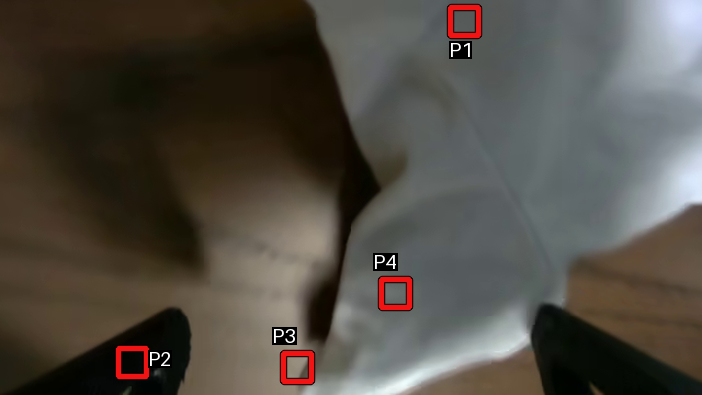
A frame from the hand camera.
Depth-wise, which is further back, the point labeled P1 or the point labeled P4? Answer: point labeled P4
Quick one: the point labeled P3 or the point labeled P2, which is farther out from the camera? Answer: point labeled P3
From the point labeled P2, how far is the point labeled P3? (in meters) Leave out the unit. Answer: 0.066
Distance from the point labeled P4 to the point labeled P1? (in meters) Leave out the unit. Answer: 0.077
